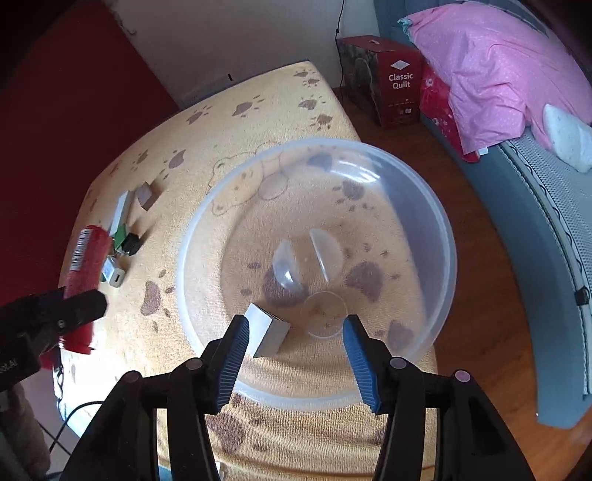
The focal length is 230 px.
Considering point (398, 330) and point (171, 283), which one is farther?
point (171, 283)

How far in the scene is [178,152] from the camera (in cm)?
32.9

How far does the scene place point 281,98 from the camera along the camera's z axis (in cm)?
30.8

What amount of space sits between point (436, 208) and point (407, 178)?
3.6cm

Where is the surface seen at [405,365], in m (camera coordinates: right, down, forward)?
(0.040, 0.039, 0.071)

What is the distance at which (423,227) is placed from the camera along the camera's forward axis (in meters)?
0.162

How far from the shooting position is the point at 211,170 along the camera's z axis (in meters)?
0.278

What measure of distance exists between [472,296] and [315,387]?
2.897ft

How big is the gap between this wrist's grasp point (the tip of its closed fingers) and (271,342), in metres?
0.038

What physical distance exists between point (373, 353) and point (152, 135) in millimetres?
625

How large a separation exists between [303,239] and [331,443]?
17.3 centimetres

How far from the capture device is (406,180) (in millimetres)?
164

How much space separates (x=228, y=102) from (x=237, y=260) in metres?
0.348

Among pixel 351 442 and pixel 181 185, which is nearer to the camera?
pixel 351 442

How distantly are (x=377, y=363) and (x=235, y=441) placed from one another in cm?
16.5

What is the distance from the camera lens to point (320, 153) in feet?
0.706

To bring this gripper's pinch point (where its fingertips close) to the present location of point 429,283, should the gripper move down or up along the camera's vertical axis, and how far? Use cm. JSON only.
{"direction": "up", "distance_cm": 1.9}

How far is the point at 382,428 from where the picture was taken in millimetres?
128

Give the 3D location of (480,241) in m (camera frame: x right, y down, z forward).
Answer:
(0.800, -0.083, 0.762)

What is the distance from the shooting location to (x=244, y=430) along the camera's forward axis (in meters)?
0.152

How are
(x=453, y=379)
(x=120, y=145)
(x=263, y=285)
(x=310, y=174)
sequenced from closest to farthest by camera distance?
(x=453, y=379) < (x=263, y=285) < (x=310, y=174) < (x=120, y=145)

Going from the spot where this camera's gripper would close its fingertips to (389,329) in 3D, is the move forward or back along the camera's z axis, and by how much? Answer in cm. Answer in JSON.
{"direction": "forward", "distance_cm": 2.6}

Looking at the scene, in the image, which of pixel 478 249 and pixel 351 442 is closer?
pixel 351 442

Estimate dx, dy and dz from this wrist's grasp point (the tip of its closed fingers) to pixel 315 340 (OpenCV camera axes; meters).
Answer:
(0.013, 0.025, 0.038)

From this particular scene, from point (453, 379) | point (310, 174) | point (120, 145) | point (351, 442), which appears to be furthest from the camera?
point (120, 145)

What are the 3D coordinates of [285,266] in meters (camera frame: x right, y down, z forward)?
(-0.010, 0.005, 0.196)

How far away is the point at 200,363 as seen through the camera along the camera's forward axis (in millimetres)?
74
